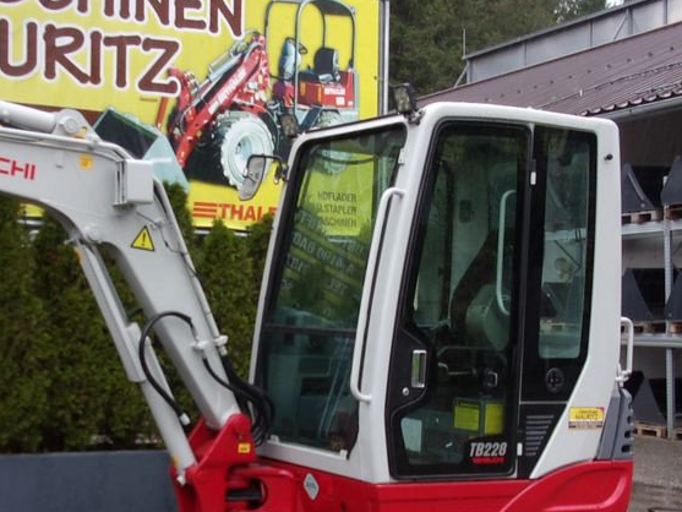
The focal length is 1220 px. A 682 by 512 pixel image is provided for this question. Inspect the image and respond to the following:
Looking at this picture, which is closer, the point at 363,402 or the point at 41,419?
the point at 363,402

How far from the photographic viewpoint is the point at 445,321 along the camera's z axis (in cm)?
539

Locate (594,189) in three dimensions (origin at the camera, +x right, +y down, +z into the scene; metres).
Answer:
(1.19, -0.31, 5.86)

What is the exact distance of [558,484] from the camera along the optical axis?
18.5 feet

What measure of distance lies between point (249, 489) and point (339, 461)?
0.58m

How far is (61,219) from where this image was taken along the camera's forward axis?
5327mm

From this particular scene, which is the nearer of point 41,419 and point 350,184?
point 350,184

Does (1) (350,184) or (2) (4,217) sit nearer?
(1) (350,184)

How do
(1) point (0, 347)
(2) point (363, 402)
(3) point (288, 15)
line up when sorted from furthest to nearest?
(3) point (288, 15)
(1) point (0, 347)
(2) point (363, 402)

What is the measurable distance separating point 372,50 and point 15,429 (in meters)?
4.44

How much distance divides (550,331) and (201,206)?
3.94 meters

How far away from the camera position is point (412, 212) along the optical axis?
17.3 feet

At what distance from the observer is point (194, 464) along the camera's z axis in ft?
18.4

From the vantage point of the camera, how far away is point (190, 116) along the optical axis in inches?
356

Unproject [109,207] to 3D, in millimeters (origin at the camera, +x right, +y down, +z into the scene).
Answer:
(-1023, -214, 5338)

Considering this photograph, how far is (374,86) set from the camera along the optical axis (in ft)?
32.0

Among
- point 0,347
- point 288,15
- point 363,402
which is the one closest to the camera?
point 363,402

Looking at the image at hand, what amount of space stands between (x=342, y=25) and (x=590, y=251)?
4.44 meters

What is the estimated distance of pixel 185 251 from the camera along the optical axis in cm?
555

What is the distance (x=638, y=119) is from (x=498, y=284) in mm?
12414

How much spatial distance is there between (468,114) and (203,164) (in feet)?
12.7

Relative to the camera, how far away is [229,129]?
9.11 m

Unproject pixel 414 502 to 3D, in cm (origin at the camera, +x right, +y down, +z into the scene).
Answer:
(32, 107, 528)
